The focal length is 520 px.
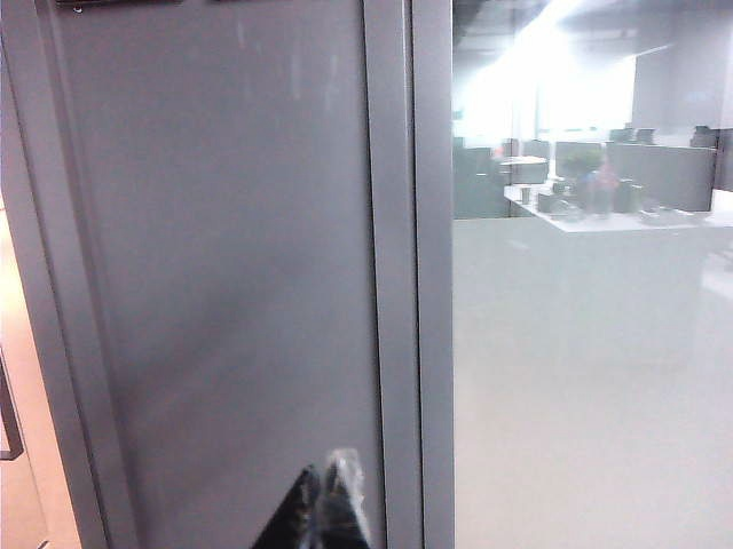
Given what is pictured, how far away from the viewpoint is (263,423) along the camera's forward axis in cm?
40.6

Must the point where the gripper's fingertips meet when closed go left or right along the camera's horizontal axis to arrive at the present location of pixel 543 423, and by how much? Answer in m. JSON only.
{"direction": "right", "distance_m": 0.178}

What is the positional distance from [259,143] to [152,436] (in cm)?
24.0

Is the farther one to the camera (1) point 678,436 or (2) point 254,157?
(1) point 678,436

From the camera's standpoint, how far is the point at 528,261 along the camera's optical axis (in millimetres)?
499

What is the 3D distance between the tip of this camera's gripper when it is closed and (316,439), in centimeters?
32.9

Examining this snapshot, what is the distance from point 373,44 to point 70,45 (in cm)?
19.5

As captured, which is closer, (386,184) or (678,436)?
(386,184)

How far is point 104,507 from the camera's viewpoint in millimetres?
418

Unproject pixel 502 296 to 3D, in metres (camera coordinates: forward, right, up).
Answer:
(0.503, 0.125, -0.023)

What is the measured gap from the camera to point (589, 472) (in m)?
0.527

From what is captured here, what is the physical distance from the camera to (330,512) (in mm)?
81

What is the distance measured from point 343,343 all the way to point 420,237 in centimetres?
10.0

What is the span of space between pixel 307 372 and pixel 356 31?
9.44 inches

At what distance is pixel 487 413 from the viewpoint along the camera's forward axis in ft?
1.691

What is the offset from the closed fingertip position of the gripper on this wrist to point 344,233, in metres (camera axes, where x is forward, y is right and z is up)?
(0.268, -0.011, 0.065)

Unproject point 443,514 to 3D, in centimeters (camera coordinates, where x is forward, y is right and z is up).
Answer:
(41.9, 5.7, -19.3)

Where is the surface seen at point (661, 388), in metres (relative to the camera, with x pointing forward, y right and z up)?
(0.515, 0.284, -0.114)

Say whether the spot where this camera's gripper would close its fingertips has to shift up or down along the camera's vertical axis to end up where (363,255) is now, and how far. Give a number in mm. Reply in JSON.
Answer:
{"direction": "up", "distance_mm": 49}

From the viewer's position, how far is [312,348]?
388mm

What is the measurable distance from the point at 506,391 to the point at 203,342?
11.59 inches

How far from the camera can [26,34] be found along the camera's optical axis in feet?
1.089

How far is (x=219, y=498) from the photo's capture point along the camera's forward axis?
426 mm

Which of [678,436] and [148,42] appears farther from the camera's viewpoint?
[678,436]

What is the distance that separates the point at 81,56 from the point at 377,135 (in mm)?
197
